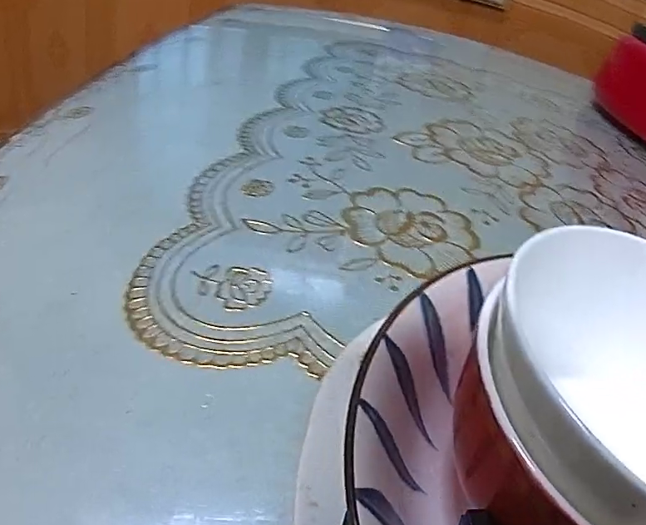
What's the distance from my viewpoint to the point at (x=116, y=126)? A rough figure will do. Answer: 16 inches or so.
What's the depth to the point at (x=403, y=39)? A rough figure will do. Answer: The camera is 28 inches from the point at (x=403, y=39).
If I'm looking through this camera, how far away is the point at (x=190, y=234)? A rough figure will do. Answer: 11 inches or so.
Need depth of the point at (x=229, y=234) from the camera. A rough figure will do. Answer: It's about 11 inches away.
